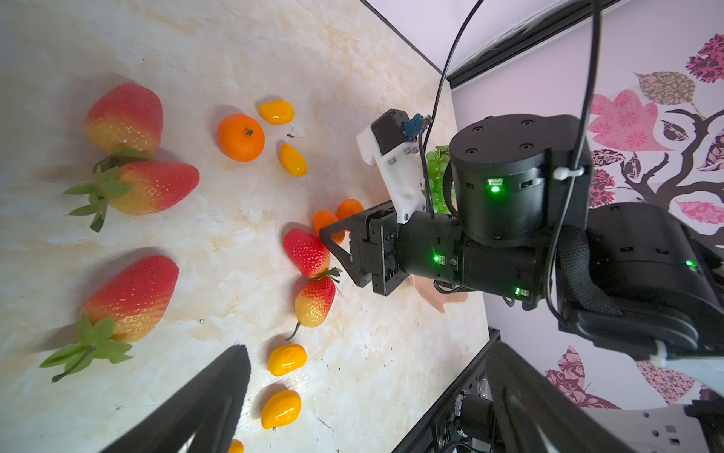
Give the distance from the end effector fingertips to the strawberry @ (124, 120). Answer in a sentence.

The separation between the fingertips and the strawberry @ (124, 120) measures 21.5 centimetres.

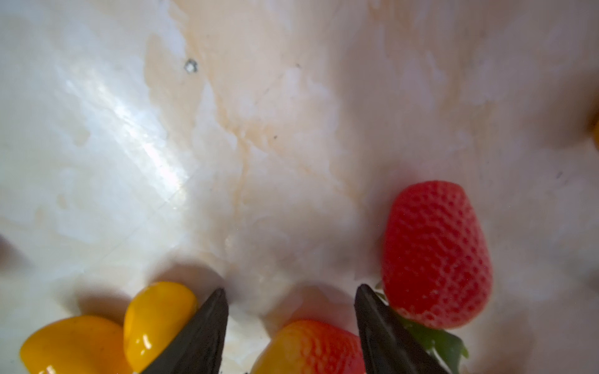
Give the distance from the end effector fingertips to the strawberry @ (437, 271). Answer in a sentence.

The separation between the fingertips and the strawberry @ (437, 271) measures 5.9 centimetres.

